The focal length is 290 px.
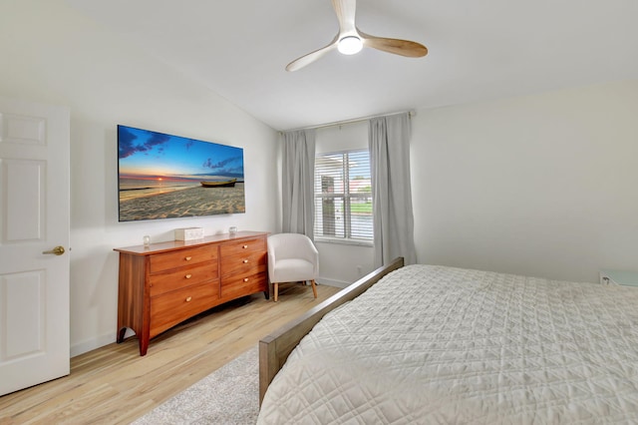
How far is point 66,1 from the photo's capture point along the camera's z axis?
239 centimetres

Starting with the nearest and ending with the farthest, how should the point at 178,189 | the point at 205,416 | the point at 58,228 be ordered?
the point at 205,416 → the point at 58,228 → the point at 178,189

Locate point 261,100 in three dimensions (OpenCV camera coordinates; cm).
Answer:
(-72, -140, 364)

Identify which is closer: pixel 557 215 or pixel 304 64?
pixel 304 64

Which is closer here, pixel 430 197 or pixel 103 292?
pixel 103 292

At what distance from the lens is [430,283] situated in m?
2.02

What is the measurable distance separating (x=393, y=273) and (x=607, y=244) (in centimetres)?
219

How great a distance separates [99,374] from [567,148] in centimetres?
451

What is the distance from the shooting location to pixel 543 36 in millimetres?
2184

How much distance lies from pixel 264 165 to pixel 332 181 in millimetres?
1052

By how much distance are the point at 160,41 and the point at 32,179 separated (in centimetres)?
162

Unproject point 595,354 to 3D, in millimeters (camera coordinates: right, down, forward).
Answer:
(1080, 555, 1136)

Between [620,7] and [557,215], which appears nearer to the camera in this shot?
[620,7]

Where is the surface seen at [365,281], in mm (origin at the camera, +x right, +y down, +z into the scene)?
(332, 497, 2086)

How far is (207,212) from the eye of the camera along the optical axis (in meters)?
3.47

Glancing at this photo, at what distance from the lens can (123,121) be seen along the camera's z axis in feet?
9.02

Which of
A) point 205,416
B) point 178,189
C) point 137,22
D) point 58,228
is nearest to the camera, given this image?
point 205,416

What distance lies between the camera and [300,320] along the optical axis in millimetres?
1427

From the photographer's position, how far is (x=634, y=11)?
1920 millimetres

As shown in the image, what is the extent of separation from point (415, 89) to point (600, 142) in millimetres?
1786

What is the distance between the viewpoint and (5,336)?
192 cm

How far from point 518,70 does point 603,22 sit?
61 cm

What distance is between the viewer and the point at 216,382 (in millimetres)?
2012
